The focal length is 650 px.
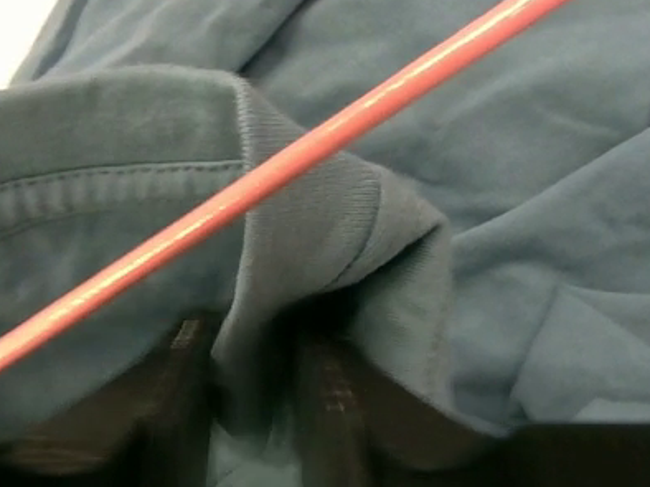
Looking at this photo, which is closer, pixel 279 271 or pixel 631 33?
pixel 279 271

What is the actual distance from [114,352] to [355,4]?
13.4 cm

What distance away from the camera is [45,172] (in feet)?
0.348

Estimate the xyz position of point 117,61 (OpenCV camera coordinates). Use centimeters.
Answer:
(-7.1, -6.3, 21.7)

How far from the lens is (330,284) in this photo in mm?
117

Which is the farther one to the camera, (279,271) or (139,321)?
(139,321)

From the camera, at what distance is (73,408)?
8.5 centimetres

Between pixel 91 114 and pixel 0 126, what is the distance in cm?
1.4

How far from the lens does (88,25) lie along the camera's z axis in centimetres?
24.1

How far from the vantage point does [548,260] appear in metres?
0.181

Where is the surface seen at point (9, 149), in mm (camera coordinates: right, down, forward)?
(-52, -15, 101)

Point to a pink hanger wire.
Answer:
(391,91)

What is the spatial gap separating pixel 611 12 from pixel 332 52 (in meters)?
0.080

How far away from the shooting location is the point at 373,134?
20.2 centimetres

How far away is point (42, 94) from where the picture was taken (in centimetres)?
9.9

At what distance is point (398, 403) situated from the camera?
3.57 inches

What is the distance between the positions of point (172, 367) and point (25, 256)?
0.037 meters

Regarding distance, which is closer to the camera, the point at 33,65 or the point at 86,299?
the point at 86,299
